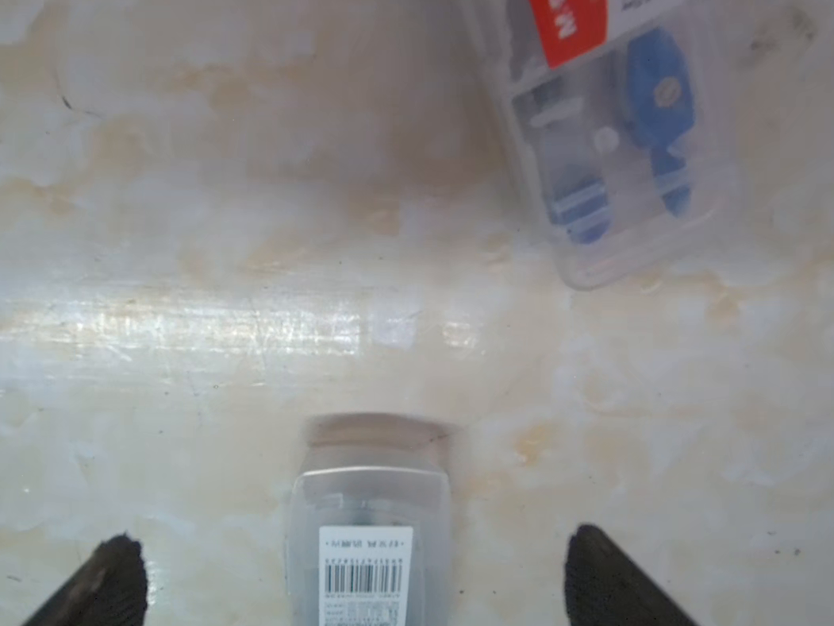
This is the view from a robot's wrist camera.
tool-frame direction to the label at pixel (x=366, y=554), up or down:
down
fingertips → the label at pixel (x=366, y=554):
5 cm
